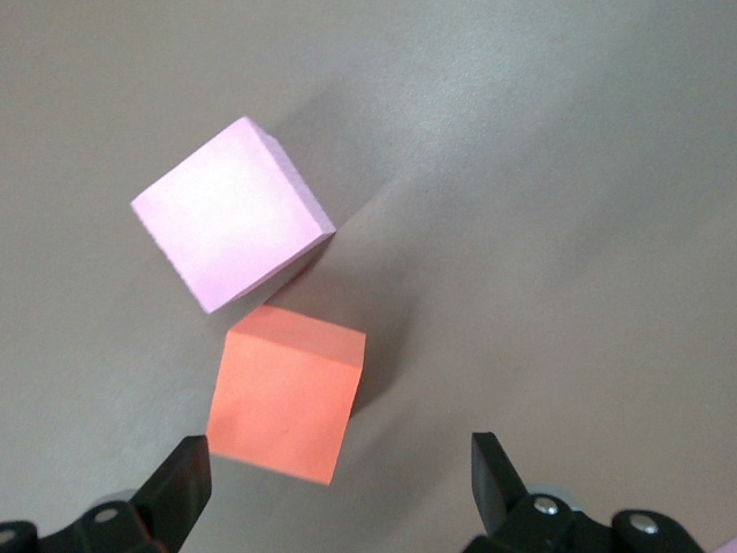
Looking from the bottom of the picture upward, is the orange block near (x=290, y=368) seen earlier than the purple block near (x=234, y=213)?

Yes.

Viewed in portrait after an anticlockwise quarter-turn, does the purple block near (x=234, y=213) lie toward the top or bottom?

Bottom.

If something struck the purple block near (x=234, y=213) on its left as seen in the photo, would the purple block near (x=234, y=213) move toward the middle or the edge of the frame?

The middle.

